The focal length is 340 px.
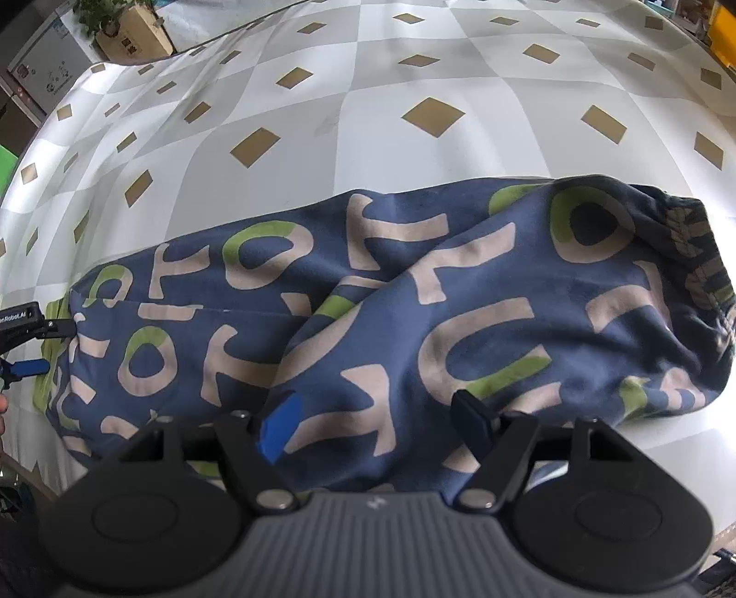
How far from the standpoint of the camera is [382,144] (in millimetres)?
263

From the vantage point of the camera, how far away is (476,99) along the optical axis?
26.9 centimetres

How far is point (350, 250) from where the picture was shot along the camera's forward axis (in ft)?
0.76

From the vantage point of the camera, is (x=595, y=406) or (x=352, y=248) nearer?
(x=595, y=406)

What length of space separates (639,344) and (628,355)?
0.035 feet

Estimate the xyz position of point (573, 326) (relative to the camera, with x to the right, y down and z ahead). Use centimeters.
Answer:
(11.5, 0.6, 17.5)

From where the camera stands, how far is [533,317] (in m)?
0.18

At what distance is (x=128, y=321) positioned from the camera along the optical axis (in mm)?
248

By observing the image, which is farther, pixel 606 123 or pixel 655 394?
pixel 606 123

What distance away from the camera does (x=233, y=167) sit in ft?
0.95

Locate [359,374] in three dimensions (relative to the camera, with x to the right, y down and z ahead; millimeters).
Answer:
(-9, 30, 178)

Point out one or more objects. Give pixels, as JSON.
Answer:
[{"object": "elastic waistband", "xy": [699, 257]}, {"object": "cardboard box", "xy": [134, 39]}]

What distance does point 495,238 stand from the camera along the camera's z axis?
0.681ft

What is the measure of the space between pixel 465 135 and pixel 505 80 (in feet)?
0.42

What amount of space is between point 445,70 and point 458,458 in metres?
0.42

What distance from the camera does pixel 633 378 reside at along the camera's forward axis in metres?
0.16

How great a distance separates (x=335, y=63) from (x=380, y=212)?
328 millimetres

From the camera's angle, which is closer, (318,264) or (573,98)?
(318,264)
